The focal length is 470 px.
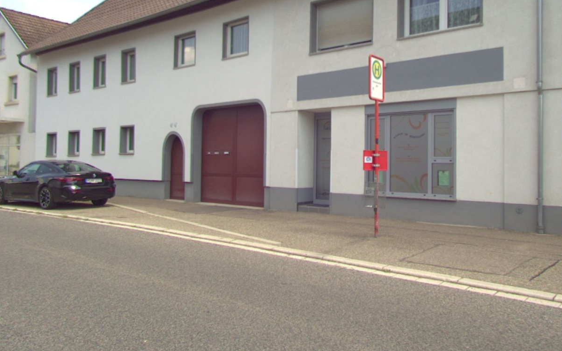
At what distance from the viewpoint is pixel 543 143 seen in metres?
8.26

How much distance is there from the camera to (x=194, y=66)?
14809mm

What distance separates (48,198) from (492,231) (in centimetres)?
1166

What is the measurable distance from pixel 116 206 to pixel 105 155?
13.5 feet

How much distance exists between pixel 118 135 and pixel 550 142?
1440 centimetres

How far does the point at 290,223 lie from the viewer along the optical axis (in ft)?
33.5

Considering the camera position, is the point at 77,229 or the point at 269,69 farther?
the point at 269,69

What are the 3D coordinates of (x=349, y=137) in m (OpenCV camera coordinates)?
(1.65, -0.88, 11.05)

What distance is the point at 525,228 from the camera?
847cm

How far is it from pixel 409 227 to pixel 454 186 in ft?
4.17

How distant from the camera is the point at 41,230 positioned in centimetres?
994

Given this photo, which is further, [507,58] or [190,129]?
[190,129]

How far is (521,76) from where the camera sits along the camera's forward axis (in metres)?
8.47

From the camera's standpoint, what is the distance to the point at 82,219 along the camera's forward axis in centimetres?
1158

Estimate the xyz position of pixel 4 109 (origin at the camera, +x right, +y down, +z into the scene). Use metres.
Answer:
(-13.64, -3.22, 23.53)

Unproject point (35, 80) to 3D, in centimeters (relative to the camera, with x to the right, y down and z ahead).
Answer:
(-1157, -439, 2236)

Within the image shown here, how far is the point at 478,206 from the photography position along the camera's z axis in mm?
9056

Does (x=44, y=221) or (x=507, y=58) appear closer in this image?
(x=507, y=58)

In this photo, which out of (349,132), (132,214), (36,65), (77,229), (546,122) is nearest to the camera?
(546,122)

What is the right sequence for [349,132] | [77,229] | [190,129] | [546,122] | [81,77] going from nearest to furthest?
[546,122], [77,229], [349,132], [190,129], [81,77]

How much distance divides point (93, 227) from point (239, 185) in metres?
4.72

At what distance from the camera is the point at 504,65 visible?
8650mm

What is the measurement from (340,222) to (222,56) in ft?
21.5
